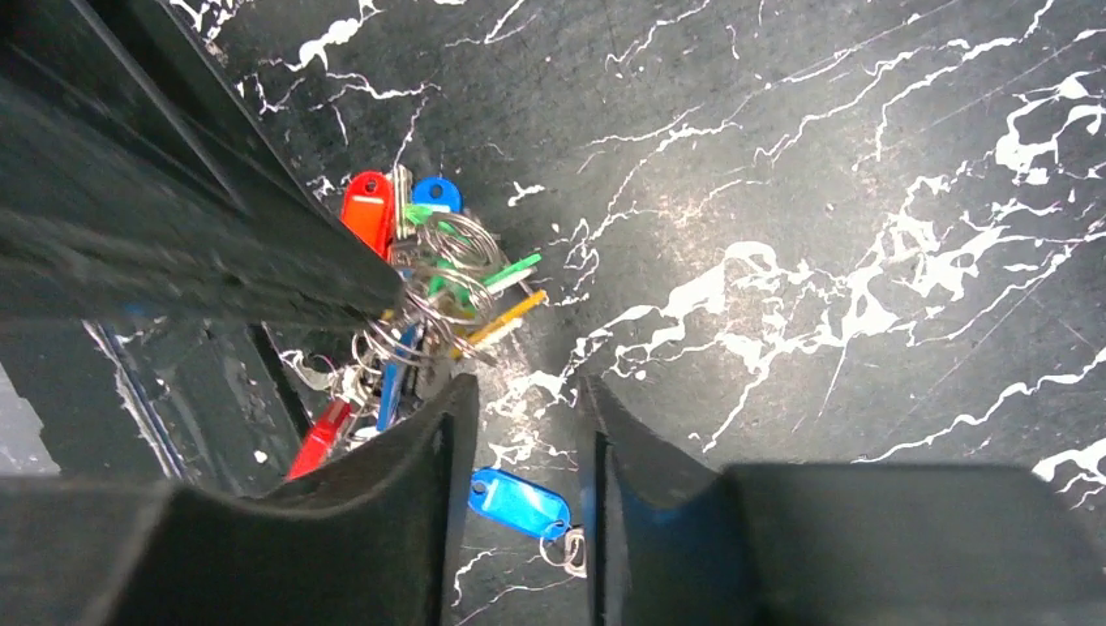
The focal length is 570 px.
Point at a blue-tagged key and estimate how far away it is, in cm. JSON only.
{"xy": [517, 502], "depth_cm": 25.1}
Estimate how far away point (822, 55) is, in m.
0.220
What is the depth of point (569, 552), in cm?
25.4
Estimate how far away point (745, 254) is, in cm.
23.3
